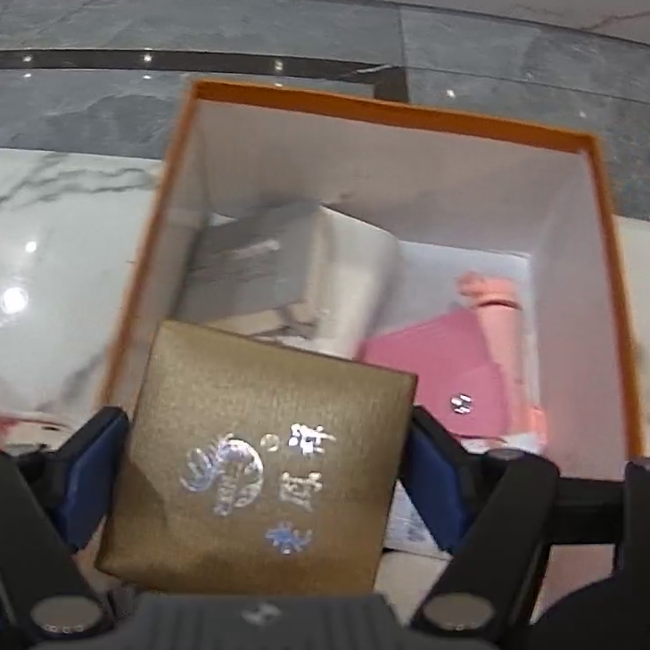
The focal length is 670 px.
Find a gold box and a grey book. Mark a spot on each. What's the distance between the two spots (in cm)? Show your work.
Gold box: pixel (258, 473), depth ~ 11.9 cm
Grey book: pixel (258, 271), depth ~ 34.6 cm
Gap in the image plane ~ 3.5 cm
Depth gap = 34.6 - 11.9 = 22.7 cm
Total distance = sqrt(gap in the image plane**2 + depth gap**2) = sqrt(3.5**2 + 22.7**2) = 23.0 cm
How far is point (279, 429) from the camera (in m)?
0.122
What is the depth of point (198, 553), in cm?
11.5
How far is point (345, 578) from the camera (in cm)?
11.2
